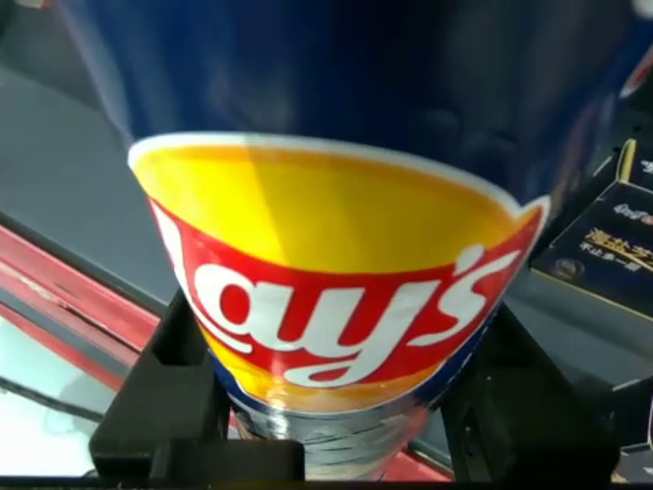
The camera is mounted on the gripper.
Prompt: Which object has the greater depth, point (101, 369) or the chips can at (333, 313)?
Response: The more distant is point (101, 369).

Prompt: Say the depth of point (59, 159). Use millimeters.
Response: 371 mm from the camera.

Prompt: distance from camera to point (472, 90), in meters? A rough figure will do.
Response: Its depth is about 0.04 m.

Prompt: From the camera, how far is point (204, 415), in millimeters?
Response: I'd say 70 mm.

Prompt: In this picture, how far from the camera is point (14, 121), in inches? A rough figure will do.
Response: Roughly 15 in from the viewpoint.

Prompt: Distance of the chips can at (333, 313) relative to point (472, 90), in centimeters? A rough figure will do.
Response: About 3 cm apart.

